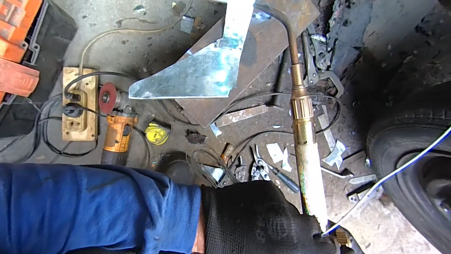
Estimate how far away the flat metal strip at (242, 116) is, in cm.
62.7
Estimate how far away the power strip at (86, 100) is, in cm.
53.6
